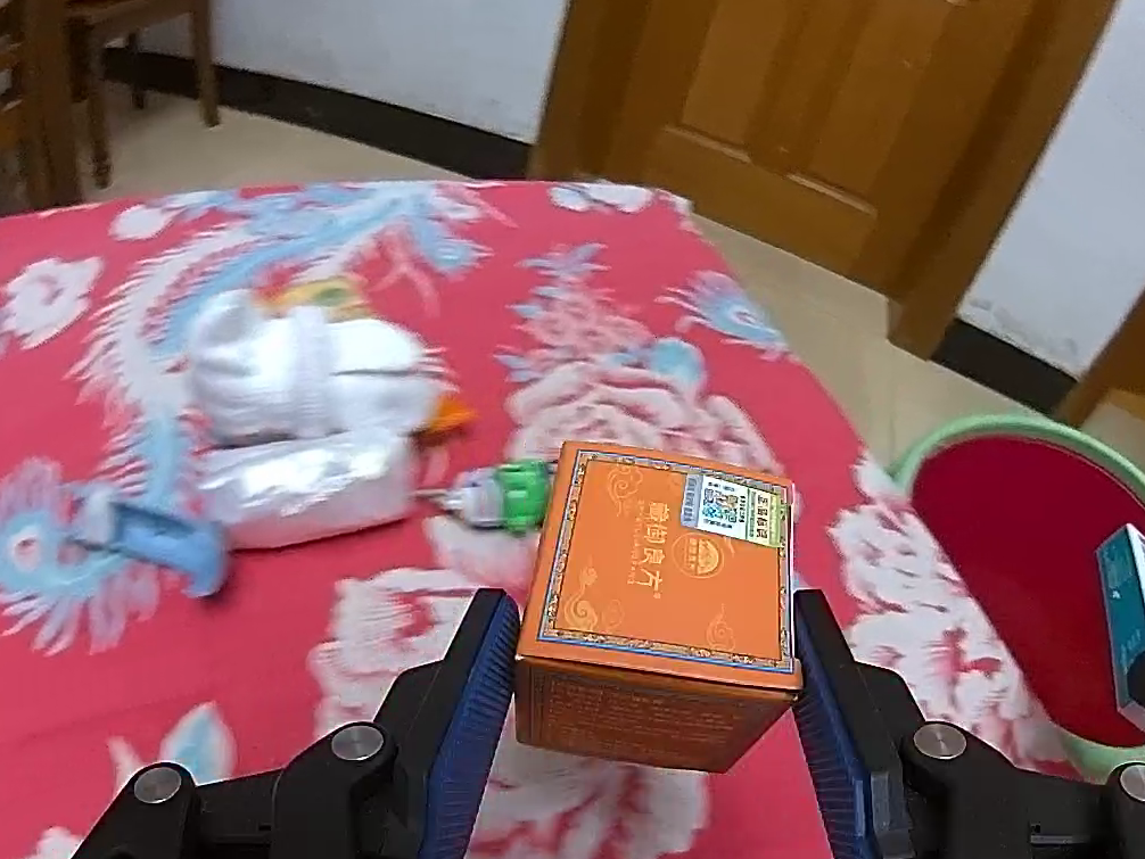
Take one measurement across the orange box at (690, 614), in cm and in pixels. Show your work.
True size ≈ 4.1 cm
Endpoints: (532, 589), (791, 630)
Apparent size = √((791 - 532)² + (630 - 589)²) = 262 px
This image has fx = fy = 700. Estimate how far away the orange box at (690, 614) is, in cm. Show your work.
Depth = focal length × true size / apparent size = 700 × 4.1 / 262 = 11.0 cm
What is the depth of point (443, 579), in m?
0.220
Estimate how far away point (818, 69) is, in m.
1.368
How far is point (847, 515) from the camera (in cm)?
29.1
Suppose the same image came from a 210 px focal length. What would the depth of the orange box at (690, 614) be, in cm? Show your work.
Depth = focal length × true size / apparent size = 210 × 4.1 / 262 = 3.3 cm
